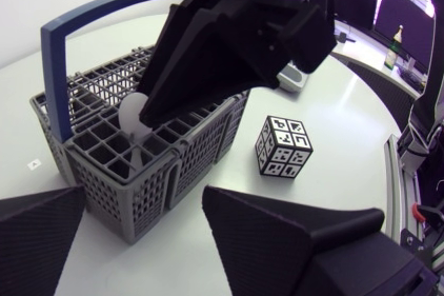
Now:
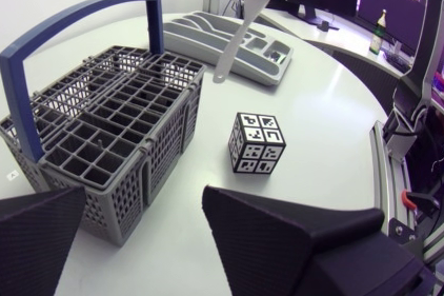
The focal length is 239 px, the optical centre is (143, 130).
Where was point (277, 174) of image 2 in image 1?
[301, 178]
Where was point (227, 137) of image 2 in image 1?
[255, 139]
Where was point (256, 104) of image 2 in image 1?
[279, 109]
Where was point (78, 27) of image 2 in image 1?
[101, 20]
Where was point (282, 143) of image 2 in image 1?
[309, 149]
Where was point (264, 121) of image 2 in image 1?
[292, 126]
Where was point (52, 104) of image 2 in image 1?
[92, 88]
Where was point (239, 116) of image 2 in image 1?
[269, 119]
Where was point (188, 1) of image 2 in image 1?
hidden
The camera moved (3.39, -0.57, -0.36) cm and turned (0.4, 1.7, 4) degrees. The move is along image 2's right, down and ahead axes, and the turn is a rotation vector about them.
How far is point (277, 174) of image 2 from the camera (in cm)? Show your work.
In image 1: (301, 178)
Lens distortion: too large to triangulate
Depth by eye ≈ 30.4 cm
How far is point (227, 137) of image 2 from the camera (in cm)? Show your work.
In image 1: (255, 139)
Lens distortion: too large to triangulate
Depth by eye ≈ 36.4 cm
